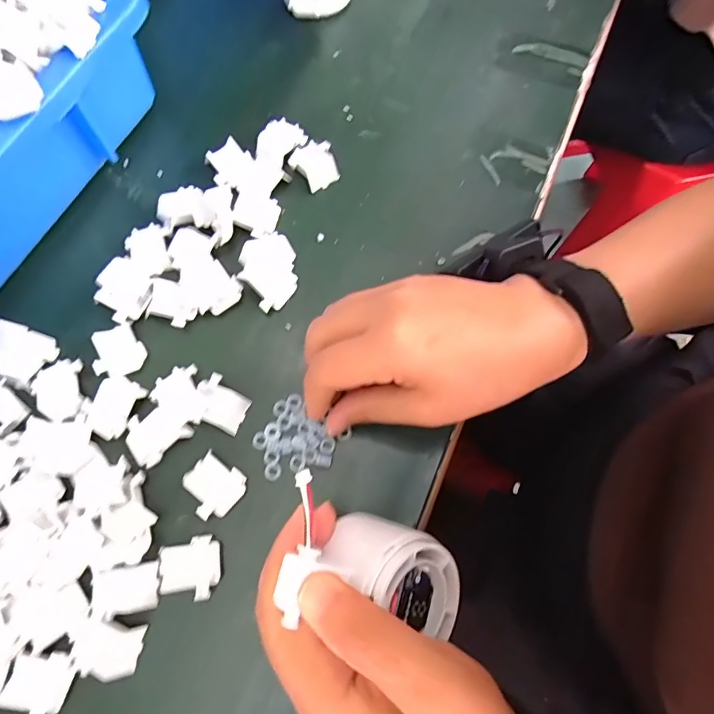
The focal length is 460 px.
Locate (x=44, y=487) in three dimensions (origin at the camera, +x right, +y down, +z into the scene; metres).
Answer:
(-0.179, 0.075, 0.261)

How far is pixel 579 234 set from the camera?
0.916 metres

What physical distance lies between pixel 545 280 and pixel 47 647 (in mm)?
317

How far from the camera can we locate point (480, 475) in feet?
1.399

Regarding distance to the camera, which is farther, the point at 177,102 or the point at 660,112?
the point at 660,112

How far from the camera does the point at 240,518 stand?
0.263m

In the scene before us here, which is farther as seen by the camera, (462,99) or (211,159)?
(462,99)

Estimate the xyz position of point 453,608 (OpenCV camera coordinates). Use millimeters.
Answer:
(44, 115, 211)

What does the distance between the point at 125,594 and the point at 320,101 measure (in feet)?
1.138

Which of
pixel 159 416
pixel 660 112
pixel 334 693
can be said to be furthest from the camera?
pixel 660 112

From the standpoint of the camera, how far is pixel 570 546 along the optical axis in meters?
0.398

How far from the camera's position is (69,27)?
262 mm

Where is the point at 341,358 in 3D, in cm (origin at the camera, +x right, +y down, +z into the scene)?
(-0.7, 0.1, 22.4)

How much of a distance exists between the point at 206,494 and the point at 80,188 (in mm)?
235

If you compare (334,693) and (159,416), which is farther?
(159,416)

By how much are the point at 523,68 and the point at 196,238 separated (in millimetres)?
284

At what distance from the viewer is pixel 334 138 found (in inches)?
13.28

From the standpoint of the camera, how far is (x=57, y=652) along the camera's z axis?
0.235m

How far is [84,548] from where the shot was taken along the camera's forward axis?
24.3 centimetres

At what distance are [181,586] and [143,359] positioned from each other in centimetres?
13.5

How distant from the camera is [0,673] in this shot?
228 mm

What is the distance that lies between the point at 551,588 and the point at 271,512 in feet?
0.868

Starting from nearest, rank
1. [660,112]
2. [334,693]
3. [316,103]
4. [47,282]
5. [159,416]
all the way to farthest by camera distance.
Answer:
1. [334,693]
2. [159,416]
3. [47,282]
4. [316,103]
5. [660,112]
